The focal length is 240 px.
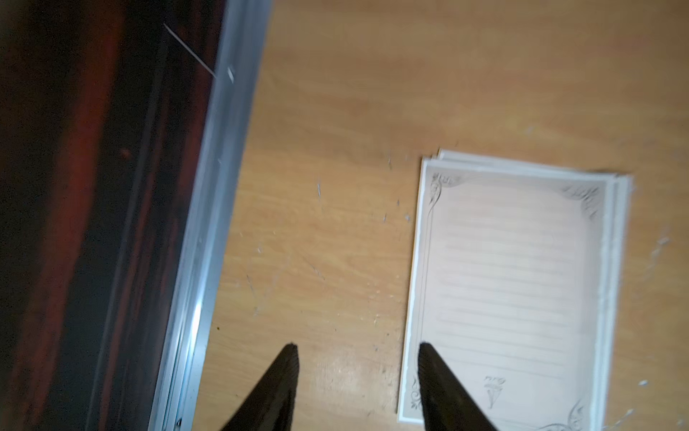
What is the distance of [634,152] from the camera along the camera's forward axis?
238 millimetres

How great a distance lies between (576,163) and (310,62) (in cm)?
29.8

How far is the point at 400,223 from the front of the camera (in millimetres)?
257

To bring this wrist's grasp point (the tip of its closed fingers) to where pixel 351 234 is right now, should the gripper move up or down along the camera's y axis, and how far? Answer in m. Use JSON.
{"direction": "up", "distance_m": 0.034}

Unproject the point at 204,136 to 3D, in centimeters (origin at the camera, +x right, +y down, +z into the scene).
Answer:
(-18.4, -9.5, 29.9)

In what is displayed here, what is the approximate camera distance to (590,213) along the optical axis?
239 millimetres

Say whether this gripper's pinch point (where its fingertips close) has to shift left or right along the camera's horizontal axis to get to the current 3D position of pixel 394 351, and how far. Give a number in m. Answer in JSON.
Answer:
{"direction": "right", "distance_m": 0.044}

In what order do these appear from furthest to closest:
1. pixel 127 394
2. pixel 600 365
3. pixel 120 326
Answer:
pixel 127 394
pixel 120 326
pixel 600 365

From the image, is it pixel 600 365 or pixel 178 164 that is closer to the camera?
pixel 600 365

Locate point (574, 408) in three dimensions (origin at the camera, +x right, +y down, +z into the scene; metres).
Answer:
(0.214, 0.172, 0.232)

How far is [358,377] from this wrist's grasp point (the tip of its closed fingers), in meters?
0.19

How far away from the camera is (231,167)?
282 mm

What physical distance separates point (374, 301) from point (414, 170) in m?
0.14

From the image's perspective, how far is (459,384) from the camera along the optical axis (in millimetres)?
70

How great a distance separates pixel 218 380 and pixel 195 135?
271mm

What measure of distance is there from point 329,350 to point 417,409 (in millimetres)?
105

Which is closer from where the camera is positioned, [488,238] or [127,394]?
[488,238]

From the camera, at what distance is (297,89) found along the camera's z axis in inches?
10.86

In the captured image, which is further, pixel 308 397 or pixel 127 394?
pixel 127 394

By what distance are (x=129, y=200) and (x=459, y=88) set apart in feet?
1.19

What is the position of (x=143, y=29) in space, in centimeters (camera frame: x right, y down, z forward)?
(-20.6, -17.4, 23.7)

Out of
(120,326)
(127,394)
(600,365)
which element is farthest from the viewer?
(127,394)

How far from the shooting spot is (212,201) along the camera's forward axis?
0.29 meters

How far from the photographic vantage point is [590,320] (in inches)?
9.22

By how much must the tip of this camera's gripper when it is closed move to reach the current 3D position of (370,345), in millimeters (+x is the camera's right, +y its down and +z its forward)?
(19, 75, 159)

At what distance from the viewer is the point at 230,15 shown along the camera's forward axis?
0.962 feet

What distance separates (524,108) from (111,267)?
44.9 cm
